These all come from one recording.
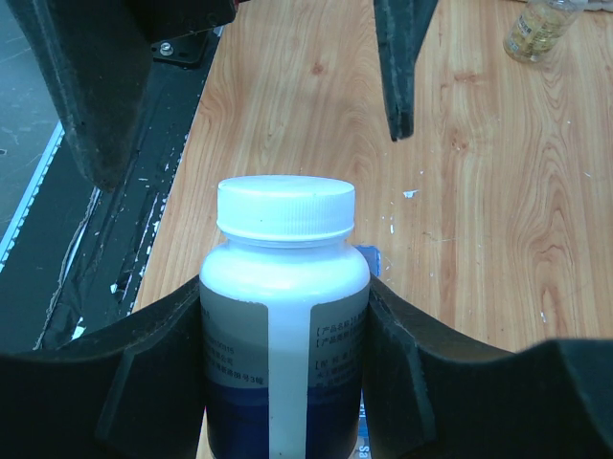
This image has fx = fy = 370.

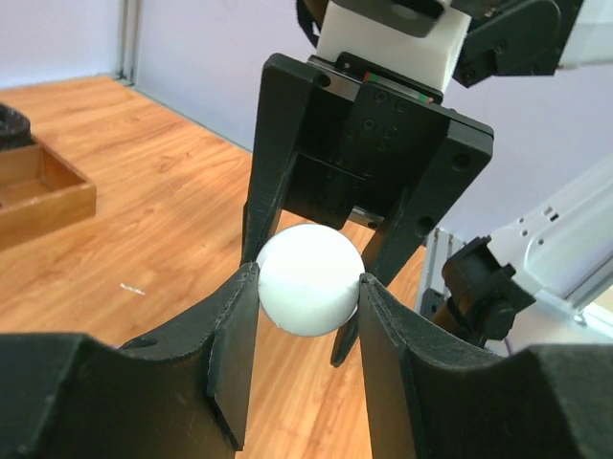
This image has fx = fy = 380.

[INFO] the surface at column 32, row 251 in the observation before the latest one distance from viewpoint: 13 inches
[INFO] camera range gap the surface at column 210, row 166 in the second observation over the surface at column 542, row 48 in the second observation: 16 inches
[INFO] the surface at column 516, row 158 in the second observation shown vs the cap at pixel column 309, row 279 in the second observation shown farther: the surface at column 516, row 158 in the second observation shown
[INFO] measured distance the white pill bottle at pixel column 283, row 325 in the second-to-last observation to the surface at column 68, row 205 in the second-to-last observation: 13 inches
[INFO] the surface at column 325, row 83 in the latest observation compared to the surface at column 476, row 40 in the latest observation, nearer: the surface at column 325, row 83 in the latest observation
